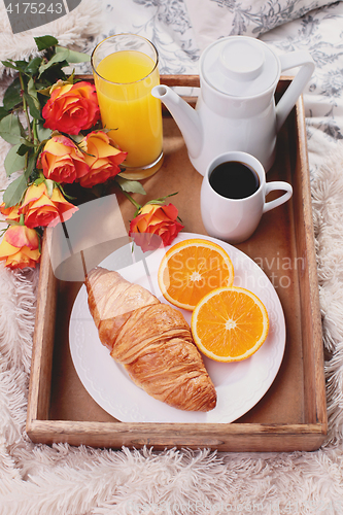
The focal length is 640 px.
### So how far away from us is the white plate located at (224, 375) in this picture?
23.9 in

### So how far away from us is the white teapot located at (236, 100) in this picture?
24.3 in

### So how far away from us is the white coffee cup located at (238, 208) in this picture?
24.6 in

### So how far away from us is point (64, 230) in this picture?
26.9 in

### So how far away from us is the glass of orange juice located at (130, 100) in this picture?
25.3 in

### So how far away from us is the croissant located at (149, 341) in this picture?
23.3 in

